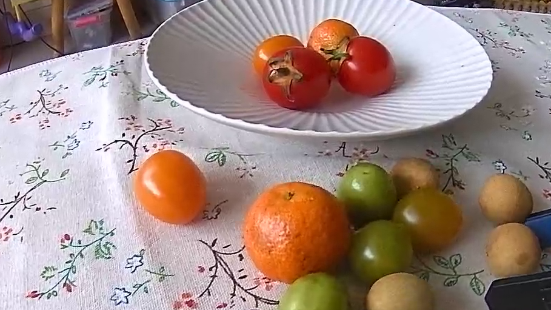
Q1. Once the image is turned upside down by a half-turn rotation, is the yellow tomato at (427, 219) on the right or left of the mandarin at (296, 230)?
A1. Left.

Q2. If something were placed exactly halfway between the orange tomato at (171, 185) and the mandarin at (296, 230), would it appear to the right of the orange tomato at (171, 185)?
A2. Yes.

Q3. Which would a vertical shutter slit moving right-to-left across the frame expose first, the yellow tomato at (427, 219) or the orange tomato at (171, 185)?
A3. The yellow tomato.

